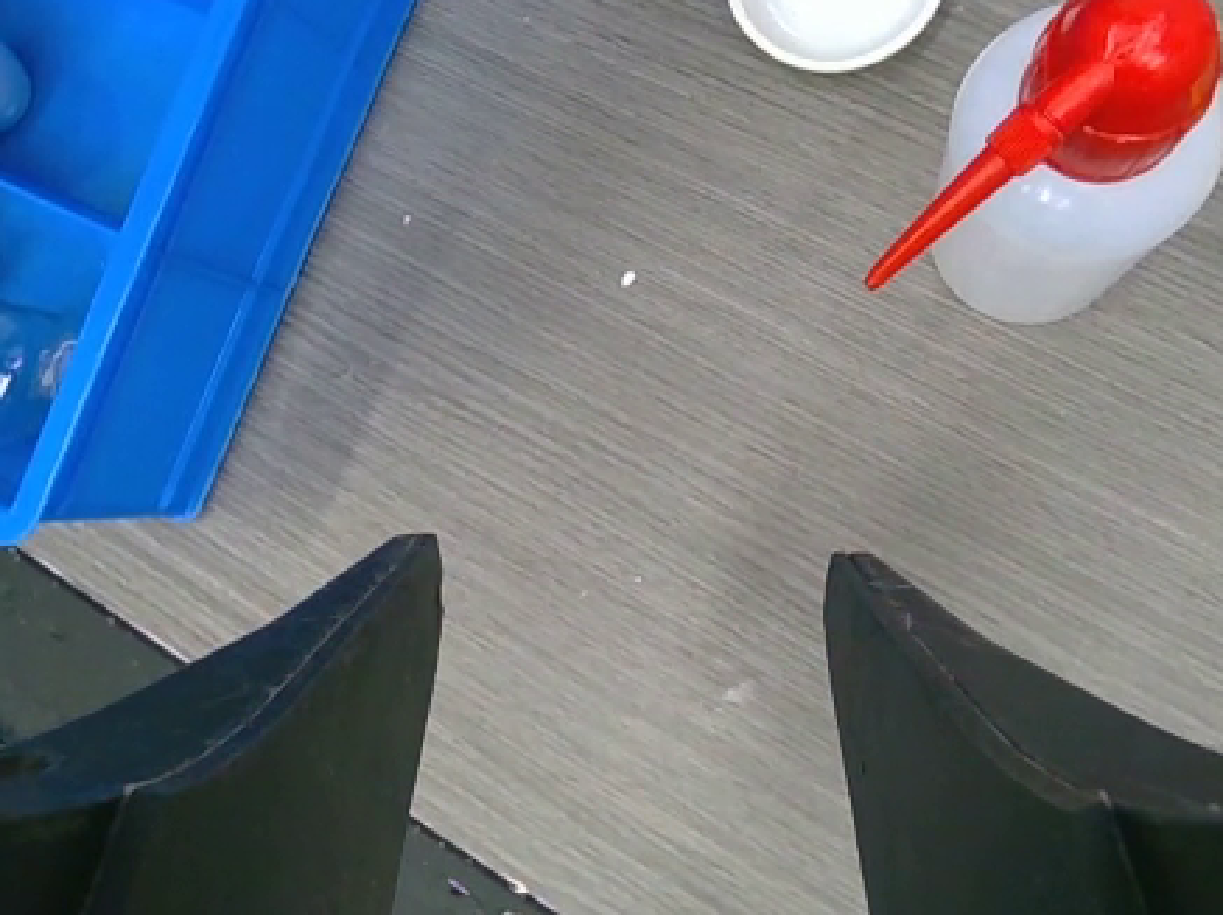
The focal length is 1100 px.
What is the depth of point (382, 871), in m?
0.120
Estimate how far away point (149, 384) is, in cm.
33.0
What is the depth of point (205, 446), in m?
0.369
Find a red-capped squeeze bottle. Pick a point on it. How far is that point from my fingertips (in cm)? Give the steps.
Where the fingertips would meet: at (627, 576), depth ≈ 14.9 cm
Red-capped squeeze bottle: at (1087, 130), depth ≈ 20.1 cm
Forward = object depth - fingertip depth = 20.1 - 14.9 = 5.2 cm
Right of the fingertips ≈ 8.4 cm
Down from the fingertips ≈ -7.6 cm
Straight-line distance = √(forward² + right² + down²) = √(5.2² + 8.4² + (-7.6)²) = 12.5 cm
